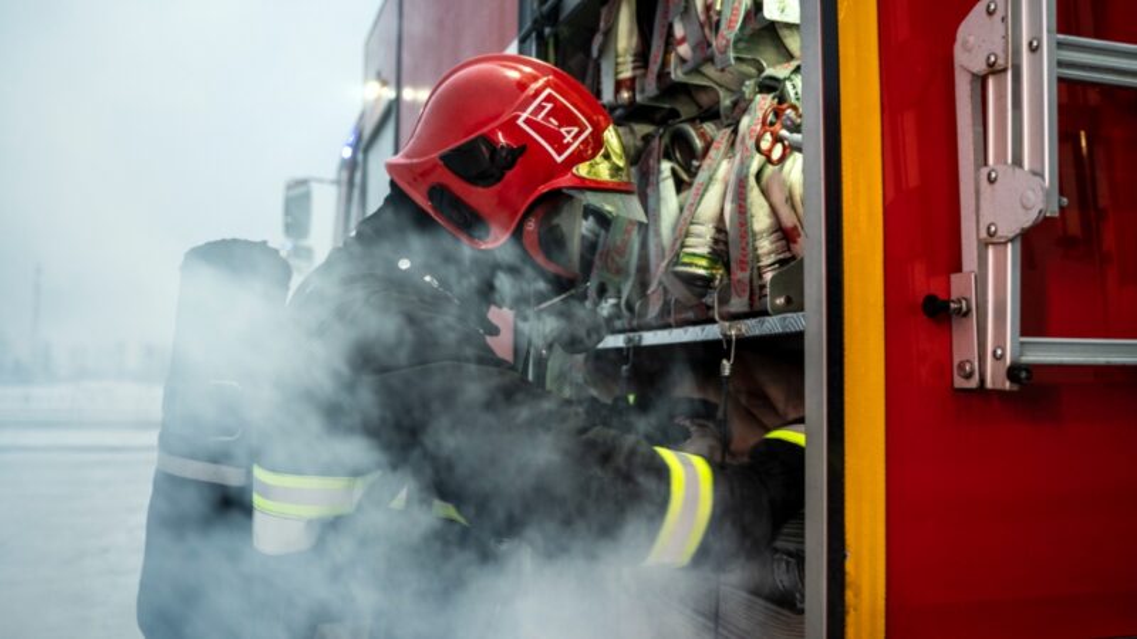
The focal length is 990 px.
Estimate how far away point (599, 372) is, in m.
1.93
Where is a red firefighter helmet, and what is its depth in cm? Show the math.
Pixel: (509, 148)
Edge pixels: (387, 162), (620, 142)
Span in pixels = sqrt((620 - 387)^2 + (162 - 142)^2) = 234 px
Real span ≈ 32.4 cm
Distance = focal length * real span / span in pixels = 990 * 32.4 / 234 = 137.1 cm
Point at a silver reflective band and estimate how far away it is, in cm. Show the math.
Pixel: (684, 509)
Edge pixels: (674, 565), (694, 455)
Span in pixels = sqrt((694 - 674)^2 + (565 - 455)^2) = 112 px
Real span ≈ 12.6 cm
Distance = focal length * real span / span in pixels = 990 * 12.6 / 112 = 111.4 cm
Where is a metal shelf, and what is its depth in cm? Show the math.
Pixel: (711, 331)
Edge pixels: (600, 342), (805, 323)
Span in pixels = sqrt((805 - 600)^2 + (342 - 323)^2) = 206 px
Real span ≈ 28.9 cm
Distance = focal length * real span / span in pixels = 990 * 28.9 / 206 = 138.9 cm
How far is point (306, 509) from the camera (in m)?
1.14
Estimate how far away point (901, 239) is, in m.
0.98
